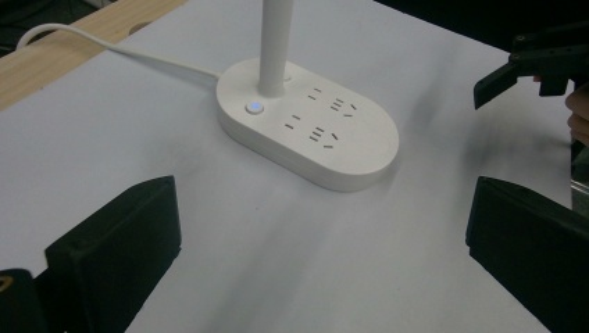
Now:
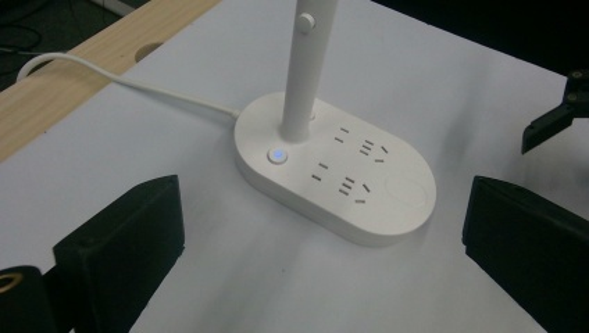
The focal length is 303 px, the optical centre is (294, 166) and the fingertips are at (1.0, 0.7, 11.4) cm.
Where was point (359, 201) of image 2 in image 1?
[327, 147]
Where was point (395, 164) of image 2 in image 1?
[362, 118]
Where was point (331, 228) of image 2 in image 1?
[301, 173]
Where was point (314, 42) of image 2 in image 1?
out of view
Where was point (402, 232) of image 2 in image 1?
[367, 172]
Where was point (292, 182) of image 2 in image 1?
[267, 129]
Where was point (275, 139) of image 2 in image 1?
[253, 94]
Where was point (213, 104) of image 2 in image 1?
[197, 67]
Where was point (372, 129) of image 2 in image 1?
[343, 90]
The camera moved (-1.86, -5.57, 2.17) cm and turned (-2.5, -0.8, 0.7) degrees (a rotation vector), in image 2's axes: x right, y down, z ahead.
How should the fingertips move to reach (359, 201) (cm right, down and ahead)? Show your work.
Match in image 1: (327, 147)
Lens distortion: small
Without the rotation = (327, 147) rotated by (2.5, 0.8, -0.7) degrees = (331, 133)
Disparity in y = 133 - 201 = -68 px
Pixels from centre = 133 - 166 = -33 px
Depth = (focal length * move down - pixels from centre * move ahead) / disparity = (303 * (-5.57) - (-33) * 2.17) / (-68) = (-1687.71 - (-71.61)) / (-68) = -1616.1 / (-68) = 23.8 cm
Right of the camera = (x - centre x) * depth / focal length = (359 - 294) * 23.8 / 303 = 5.1 cm
Down from the camera = (y - centre y) * depth / focal length = (201 - 166) * 23.8 / 303 = 2.7 cm
From the fingertips = (right, down, depth) - fingertips = (5.1, 2.7, 23.8) - (1.0, 0.7, 11.4) = (4.1, 2.0, 12.4) cm
Would the fingertips close on that exact spot? no
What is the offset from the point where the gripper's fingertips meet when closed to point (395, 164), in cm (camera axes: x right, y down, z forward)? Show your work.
Match in image 1: (362, 118)
Lens distortion: small
Without the rotation = (362, 118) rotated by (2.5, 0.8, -0.7) degrees = (366, 103)
Disparity in y = 103 - 164 = -61 px
Pixels from centre = 103 - 166 = -63 px
Depth = (focal length * move down - pixels from centre * move ahead) / disparity = (303 * (-5.57) - (-63) * 2.17) / (-61) = (-1687.71 - (-136.71)) / (-61) = -1551 / (-61) = 25.4 cm
Right of the camera = (x - centre x) * depth / focal length = (395 - 294) * 25.4 / 303 = 8.5 cm
Down from the camera = (y - centre y) * depth / focal length = (164 - 166) * 25.4 / 303 = -0.2 cm
From the fingertips = (right, down, depth) - fingertips = (8.5, -0.2, 25.4) - (1.0, 0.7, 11.4) = (7.5, -0.9, 14.0) cm
Would the fingertips close on that exact spot? no
